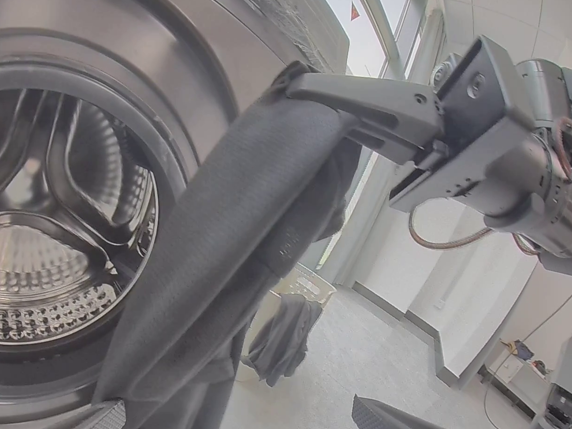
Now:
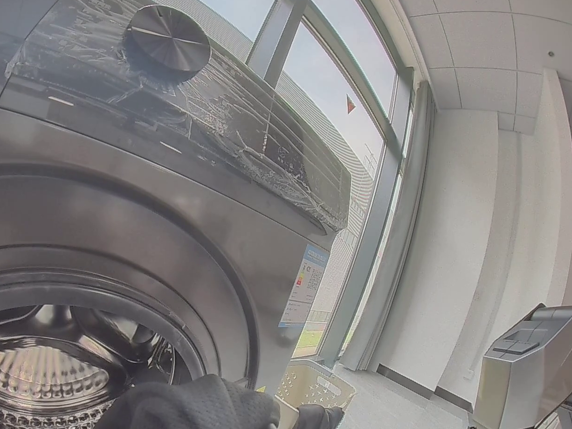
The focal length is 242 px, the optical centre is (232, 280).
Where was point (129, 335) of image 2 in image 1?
[108, 215]
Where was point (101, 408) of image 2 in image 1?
[82, 294]
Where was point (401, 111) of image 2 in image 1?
[408, 32]
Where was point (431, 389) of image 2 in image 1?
[402, 311]
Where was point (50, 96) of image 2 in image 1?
out of view
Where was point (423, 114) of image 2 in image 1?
[432, 41]
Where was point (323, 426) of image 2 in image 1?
[304, 315]
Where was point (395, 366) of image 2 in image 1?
[370, 285]
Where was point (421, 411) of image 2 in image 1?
[391, 330]
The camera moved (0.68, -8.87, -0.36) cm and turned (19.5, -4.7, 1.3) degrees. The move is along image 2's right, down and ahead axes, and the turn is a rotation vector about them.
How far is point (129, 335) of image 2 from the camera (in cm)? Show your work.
In image 1: (108, 215)
Lens distortion: too large to triangulate
Estimated depth ≈ 51.3 cm
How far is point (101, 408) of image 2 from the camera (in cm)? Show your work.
In image 1: (82, 294)
Lens distortion: too large to triangulate
Estimated depth ≈ 47.5 cm
